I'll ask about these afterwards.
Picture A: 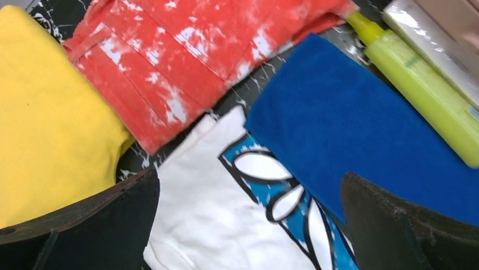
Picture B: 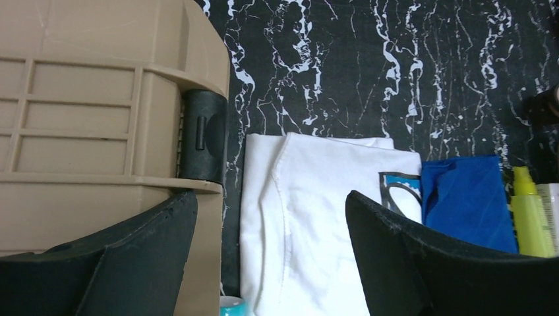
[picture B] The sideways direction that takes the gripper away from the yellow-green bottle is left.
